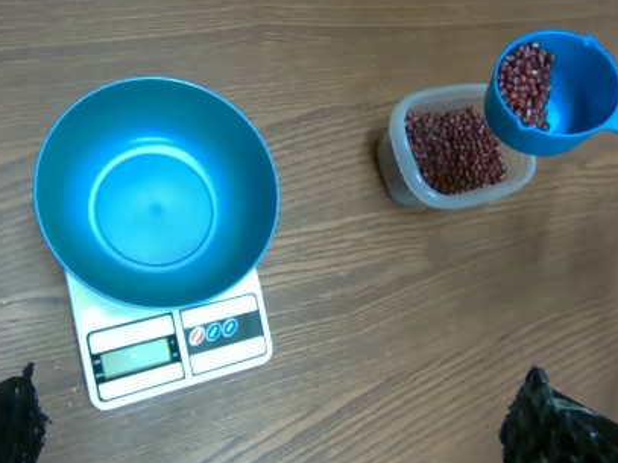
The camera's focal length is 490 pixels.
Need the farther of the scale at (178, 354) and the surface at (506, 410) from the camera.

The surface at (506, 410).

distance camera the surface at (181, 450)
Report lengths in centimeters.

Around 40.0 cm.

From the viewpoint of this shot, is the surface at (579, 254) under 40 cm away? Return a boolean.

False

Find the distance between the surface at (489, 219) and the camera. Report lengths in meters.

Around 0.575 m.

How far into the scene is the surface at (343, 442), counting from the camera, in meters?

Around 0.455 m.

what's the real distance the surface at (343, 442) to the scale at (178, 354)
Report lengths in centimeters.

Around 17.7 cm.

